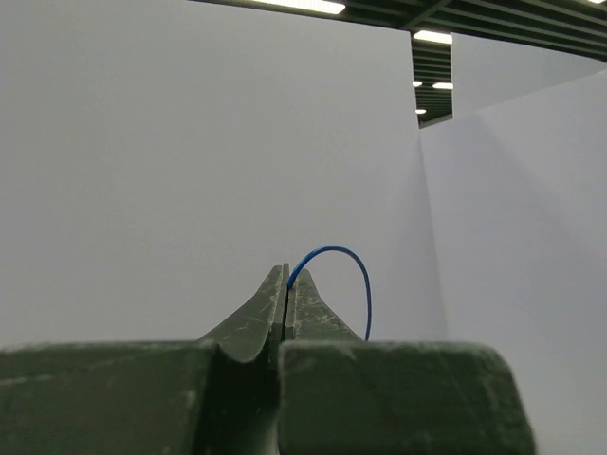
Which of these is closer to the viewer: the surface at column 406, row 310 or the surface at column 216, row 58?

That's the surface at column 216, row 58.

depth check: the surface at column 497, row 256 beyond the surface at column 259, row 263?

yes

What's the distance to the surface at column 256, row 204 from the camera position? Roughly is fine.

The camera is 0.78 meters from the surface at column 256, row 204.

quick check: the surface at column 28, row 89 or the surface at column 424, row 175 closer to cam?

It looks like the surface at column 28, row 89 is nearer.

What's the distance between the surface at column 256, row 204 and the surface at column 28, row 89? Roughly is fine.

I get 0.42 meters.

